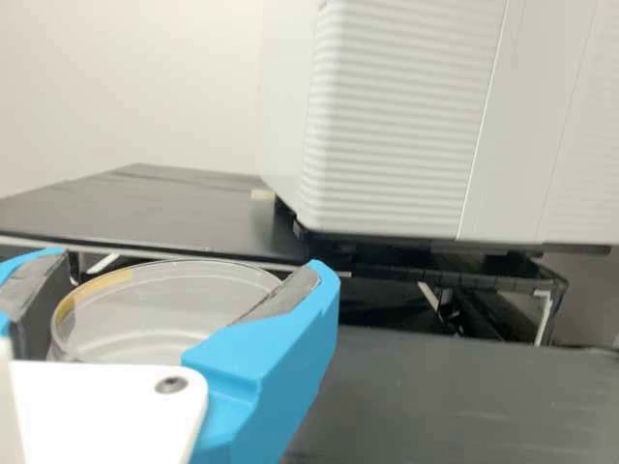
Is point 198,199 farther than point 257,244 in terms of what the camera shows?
Yes

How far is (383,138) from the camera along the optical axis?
12.16 inches

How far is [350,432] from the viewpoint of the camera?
0.548 feet

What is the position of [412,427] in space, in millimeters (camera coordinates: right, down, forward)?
(41, 78, 173)

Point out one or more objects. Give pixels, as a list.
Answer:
- clear dish [185, 304]

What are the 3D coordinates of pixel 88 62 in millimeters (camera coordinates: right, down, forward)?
(-447, -342, 887)

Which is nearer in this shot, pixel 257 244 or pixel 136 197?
pixel 257 244

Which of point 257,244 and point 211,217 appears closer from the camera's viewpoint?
point 257,244

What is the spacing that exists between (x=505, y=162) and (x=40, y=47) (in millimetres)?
935

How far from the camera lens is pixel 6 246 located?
419 mm

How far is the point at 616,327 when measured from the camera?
0.437 metres

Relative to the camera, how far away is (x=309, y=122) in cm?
31.9

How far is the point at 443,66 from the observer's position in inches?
11.70

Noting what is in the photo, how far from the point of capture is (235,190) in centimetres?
72.7

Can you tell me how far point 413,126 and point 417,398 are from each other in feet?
0.624

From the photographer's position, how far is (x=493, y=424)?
18.0cm

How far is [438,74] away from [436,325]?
0.455m

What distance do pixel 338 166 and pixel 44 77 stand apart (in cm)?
85.2
